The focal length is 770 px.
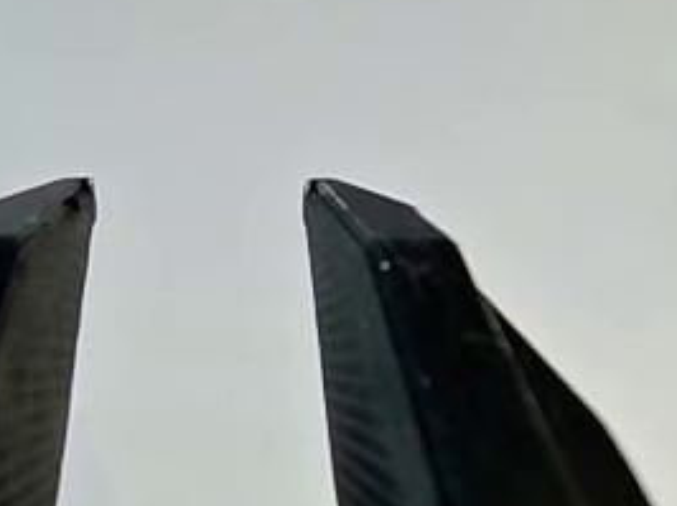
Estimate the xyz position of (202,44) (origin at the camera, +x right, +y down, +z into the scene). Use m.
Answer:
(-0.043, -0.067, 0.237)

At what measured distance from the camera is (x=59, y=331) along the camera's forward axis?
82mm

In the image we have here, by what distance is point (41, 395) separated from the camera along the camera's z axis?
7.3 cm

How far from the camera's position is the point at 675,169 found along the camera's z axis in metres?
0.205

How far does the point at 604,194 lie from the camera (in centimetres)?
20.1

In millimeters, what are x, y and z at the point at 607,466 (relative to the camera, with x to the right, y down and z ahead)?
(21, 16, 67)

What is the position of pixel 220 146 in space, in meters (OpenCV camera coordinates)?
(-0.033, -0.029, 0.208)

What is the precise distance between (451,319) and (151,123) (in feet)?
0.538

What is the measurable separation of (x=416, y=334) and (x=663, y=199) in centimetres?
15.2

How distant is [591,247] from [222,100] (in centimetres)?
10.5

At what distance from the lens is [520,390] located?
0.066 meters

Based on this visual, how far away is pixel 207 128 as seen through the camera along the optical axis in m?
0.213

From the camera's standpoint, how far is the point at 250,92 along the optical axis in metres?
0.223

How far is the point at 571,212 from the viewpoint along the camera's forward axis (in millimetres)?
197

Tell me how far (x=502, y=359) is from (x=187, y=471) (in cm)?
9.7

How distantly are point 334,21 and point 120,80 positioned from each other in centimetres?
7.3

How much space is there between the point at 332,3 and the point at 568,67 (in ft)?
0.253

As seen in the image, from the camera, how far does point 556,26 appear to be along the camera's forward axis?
0.246m
